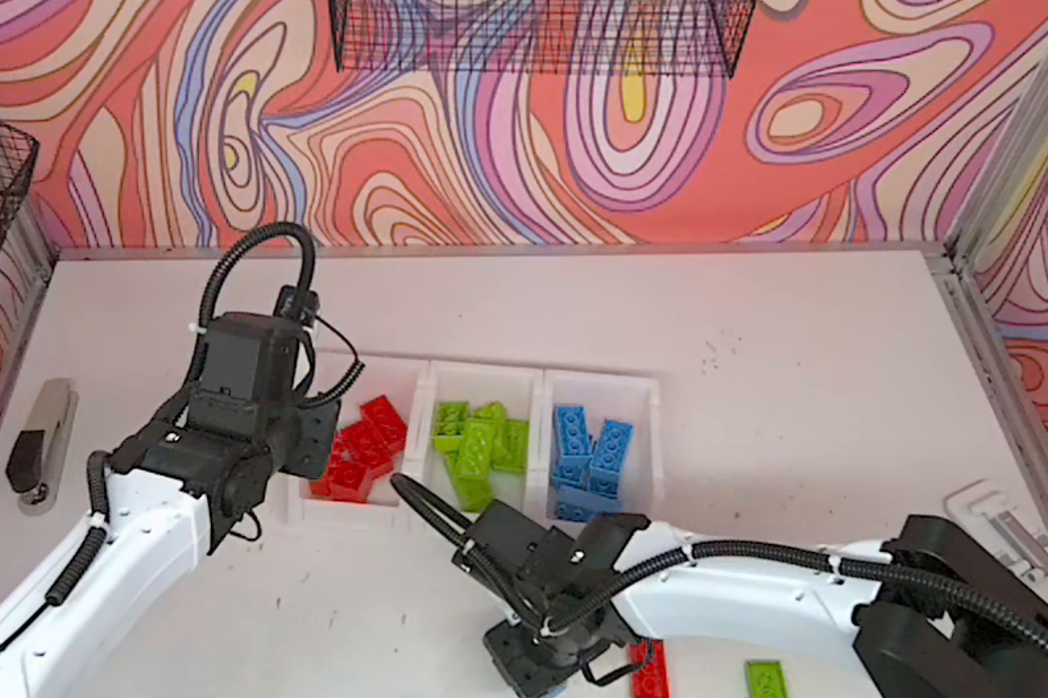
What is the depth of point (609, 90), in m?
1.12
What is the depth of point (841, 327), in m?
1.18
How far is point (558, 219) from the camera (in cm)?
126.5
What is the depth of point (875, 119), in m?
1.15
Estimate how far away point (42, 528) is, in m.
1.00
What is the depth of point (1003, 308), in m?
1.22
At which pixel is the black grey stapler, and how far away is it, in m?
(40, 447), 0.997 m
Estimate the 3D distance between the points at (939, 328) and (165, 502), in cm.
98.6
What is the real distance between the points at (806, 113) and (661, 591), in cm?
74.0
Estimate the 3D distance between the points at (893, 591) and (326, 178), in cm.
87.2
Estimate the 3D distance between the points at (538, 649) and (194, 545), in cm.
31.9
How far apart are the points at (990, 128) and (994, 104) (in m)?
0.04
